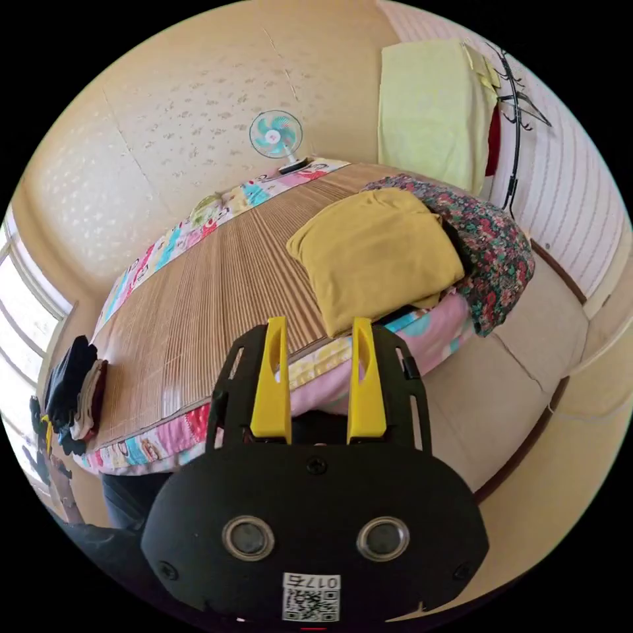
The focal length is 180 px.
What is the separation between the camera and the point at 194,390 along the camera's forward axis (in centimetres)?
29.8

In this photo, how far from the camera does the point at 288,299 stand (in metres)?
0.36

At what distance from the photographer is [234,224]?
71.6 cm

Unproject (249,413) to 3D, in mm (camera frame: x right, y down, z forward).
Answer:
(-26, 35, 64)

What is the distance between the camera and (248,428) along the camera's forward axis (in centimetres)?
6.0

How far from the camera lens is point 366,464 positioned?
0.143ft

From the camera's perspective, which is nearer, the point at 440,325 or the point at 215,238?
the point at 440,325

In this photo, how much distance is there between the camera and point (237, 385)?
0.07m

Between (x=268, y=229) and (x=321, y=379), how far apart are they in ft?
1.75

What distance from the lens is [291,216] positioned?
0.59 meters

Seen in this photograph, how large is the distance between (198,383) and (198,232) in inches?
37.99

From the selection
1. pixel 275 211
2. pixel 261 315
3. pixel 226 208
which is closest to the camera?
pixel 261 315

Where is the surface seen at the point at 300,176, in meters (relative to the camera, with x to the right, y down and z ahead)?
(-0.090, -0.856, 0.888)

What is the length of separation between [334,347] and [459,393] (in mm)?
752

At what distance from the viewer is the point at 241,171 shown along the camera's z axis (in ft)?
3.71

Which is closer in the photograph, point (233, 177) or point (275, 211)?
point (275, 211)

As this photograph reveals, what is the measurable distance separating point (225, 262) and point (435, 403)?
969mm

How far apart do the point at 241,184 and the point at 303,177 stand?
72.2cm

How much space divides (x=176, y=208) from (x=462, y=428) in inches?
91.01

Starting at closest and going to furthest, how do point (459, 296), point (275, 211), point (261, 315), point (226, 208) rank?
point (459, 296)
point (261, 315)
point (275, 211)
point (226, 208)

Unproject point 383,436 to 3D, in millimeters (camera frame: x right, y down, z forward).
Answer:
(25, 42, 58)

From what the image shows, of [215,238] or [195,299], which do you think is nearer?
[195,299]

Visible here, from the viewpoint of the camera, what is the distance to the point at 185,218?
118.8cm
